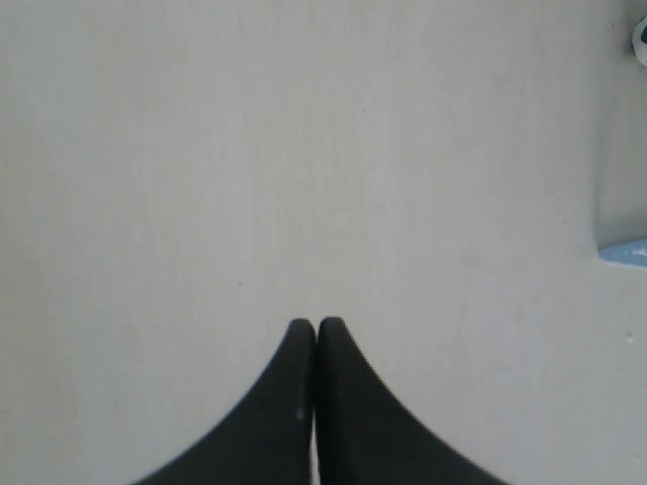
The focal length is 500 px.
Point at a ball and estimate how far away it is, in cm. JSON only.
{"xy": [642, 41], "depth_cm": 30.7}
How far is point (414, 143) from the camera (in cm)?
24.6
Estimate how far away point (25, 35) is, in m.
0.175
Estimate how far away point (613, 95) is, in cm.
30.2
